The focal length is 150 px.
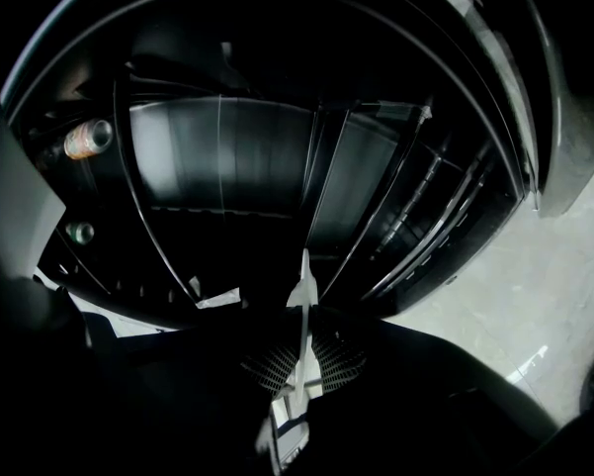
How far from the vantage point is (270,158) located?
312 millimetres

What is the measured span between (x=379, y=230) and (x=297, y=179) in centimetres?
22.7

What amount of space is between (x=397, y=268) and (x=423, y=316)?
20.9 cm

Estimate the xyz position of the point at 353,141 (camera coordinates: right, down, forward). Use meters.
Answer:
(0.077, -0.136, 0.178)

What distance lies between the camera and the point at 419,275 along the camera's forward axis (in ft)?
0.78

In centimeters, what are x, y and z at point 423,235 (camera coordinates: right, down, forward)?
(16.1, -0.3, 15.5)

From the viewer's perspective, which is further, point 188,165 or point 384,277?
point 188,165

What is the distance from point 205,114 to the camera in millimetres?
227

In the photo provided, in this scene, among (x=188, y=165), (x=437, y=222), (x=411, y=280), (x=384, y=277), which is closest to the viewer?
(x=437, y=222)

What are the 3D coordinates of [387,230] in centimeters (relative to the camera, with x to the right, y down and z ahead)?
(20.8, -1.8, 30.8)

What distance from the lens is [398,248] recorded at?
0.951ft

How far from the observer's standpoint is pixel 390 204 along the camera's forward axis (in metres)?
0.27

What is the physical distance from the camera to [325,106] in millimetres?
200

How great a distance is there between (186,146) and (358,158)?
357mm

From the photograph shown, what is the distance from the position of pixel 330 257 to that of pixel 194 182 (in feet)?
1.25

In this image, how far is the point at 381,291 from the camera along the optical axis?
27.3cm

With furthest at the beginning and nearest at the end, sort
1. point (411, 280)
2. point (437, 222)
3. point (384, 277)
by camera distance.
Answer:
point (411, 280) → point (384, 277) → point (437, 222)

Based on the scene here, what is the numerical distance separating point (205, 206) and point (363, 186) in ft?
1.28

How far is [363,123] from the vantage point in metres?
0.16

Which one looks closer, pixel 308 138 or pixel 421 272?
pixel 421 272

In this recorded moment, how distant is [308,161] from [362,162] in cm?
15.0

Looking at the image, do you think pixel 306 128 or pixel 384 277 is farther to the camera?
pixel 306 128

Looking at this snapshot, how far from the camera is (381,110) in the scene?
0.10 meters
